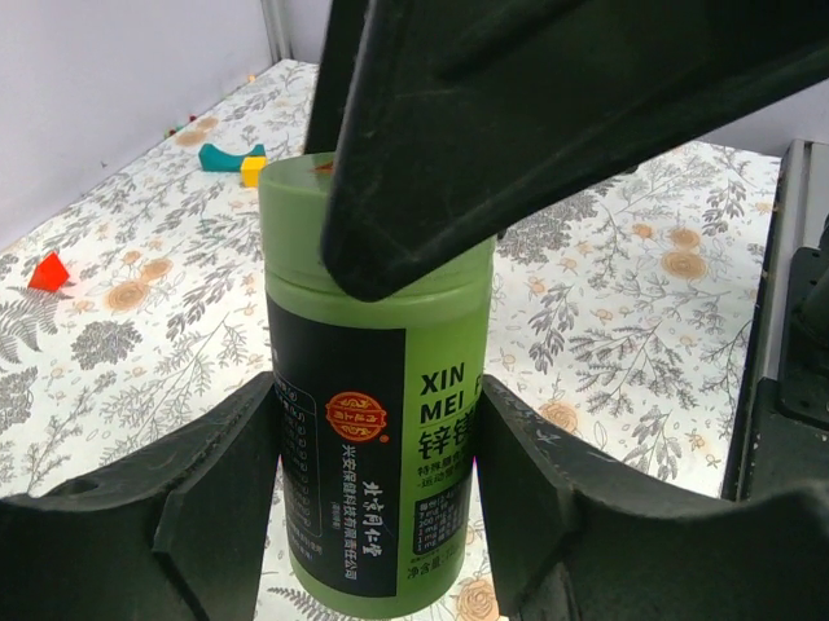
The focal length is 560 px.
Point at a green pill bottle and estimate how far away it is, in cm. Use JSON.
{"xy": [376, 361], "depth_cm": 10.6}
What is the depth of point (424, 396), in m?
0.112
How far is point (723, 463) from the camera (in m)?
0.387
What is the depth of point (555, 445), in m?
0.094
